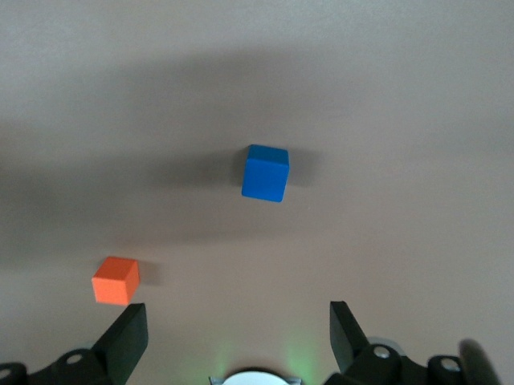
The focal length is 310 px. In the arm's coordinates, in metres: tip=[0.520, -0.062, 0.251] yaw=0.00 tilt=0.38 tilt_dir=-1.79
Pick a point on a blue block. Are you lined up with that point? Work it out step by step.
Blue block: at (267, 170)
Going straight down, the gripper lands at: (263, 156)
Error right in the image ≈ 0.005 m
Error up in the image ≈ -0.013 m
Image right, in the arm's axes = (cos(yaw), sin(yaw)) = (cos(0.00), sin(0.00)) = (1.000, 0.000)
Image up, in the arm's axes = (-sin(yaw), cos(yaw)) = (0.000, 1.000)
Move = error right × image right + error up × image up = 0.005 × (1.000, 0.000) + (-0.013) × (0.000, 1.000) = (0.005, -0.013) m
Goal = tip + move = (0.520, -0.062) + (0.005, -0.013) = (0.525, -0.075) m
Distance to move = √(0.005² + (-0.013)²) = 0.014 m
Lined up (within 0.02 m)? 0.014 < 0.02, so yes
